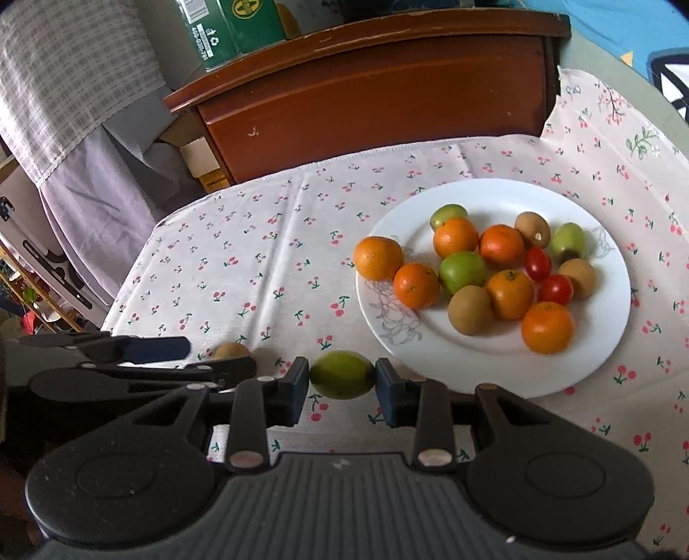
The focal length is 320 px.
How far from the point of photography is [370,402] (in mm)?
180

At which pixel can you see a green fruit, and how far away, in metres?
[342,374], 0.135 metres

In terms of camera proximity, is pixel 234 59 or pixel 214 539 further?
pixel 234 59

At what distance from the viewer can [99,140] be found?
0.41 meters

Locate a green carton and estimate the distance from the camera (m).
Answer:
(232, 30), 0.250 m

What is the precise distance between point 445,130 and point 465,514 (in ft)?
1.28

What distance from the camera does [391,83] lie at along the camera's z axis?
0.987 ft

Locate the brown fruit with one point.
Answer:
[232,350]

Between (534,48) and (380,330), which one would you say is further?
(534,48)

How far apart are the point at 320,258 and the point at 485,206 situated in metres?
0.15

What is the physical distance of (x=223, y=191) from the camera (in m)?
0.42

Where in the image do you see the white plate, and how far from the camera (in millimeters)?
(495, 189), 255 millimeters

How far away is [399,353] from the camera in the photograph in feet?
0.59

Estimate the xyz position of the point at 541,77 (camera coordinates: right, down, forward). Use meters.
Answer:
(0.234, -0.247, 0.257)

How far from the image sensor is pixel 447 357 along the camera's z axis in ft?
0.57

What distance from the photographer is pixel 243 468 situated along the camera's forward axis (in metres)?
0.05

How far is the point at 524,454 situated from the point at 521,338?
0.451ft

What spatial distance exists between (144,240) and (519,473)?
2.249 ft

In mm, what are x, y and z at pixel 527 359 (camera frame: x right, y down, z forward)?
(107, 40, 158)

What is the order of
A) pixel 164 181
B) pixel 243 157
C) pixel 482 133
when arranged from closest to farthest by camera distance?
pixel 482 133
pixel 243 157
pixel 164 181

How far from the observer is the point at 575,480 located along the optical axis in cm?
4.1
